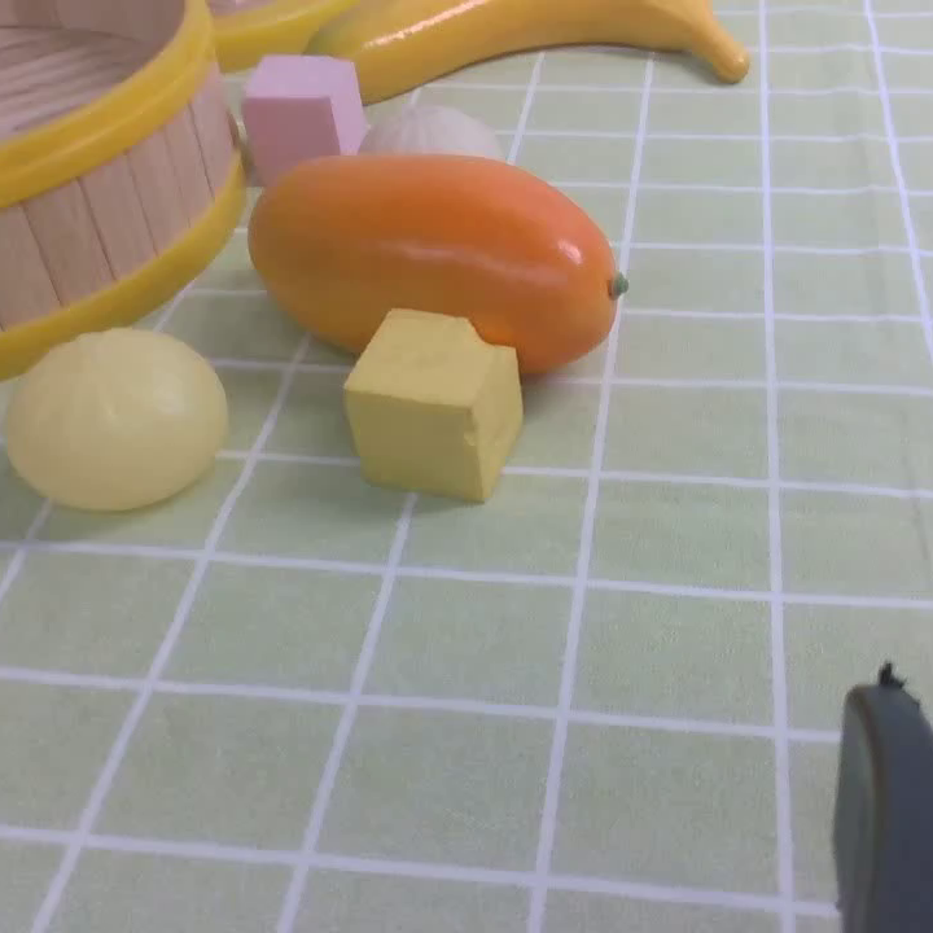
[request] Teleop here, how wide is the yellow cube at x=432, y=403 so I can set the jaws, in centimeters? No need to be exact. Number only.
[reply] 5
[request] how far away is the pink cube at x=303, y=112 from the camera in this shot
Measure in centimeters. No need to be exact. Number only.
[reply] 42
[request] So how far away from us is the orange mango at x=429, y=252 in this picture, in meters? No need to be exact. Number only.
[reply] 0.32
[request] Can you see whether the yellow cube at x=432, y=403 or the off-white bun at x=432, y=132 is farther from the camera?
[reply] off-white bun
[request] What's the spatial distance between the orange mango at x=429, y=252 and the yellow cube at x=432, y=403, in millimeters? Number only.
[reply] 49
